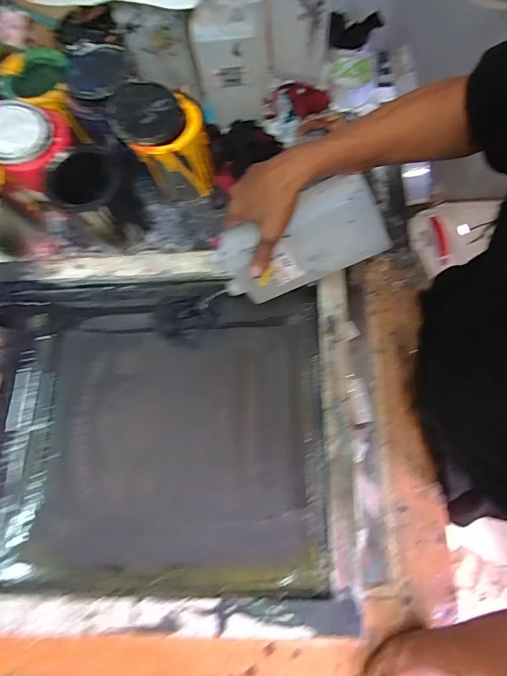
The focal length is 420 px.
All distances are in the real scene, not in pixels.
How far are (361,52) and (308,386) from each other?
60.6 centimetres

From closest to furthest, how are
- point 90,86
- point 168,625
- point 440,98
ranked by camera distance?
1. point 440,98
2. point 168,625
3. point 90,86

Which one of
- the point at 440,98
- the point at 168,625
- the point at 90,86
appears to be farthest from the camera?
the point at 90,86

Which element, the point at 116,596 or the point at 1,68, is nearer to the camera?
the point at 116,596

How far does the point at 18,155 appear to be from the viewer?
58.8cm

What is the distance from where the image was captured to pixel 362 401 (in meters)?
0.614

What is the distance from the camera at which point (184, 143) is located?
1.891ft

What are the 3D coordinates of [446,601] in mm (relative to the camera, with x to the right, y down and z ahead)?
(245, 327, 547)

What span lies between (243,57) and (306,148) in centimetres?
28.2

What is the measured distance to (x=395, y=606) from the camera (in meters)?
0.556

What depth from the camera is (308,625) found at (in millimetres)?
494

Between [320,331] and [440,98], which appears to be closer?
[440,98]

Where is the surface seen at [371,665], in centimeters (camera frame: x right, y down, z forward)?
(14.4, 38.4, 53.4)

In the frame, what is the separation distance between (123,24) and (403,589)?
2.786 feet

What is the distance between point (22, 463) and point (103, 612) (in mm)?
225

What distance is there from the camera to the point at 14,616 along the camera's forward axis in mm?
556

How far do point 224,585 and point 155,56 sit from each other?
0.737m

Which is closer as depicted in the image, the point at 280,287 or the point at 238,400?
the point at 280,287

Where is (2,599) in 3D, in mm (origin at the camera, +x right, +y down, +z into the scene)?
(-292, 302, 564)

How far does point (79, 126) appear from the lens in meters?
0.648

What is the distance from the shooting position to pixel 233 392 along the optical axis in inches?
23.41

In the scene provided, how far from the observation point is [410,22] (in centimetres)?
85.7

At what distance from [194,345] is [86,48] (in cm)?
47.5
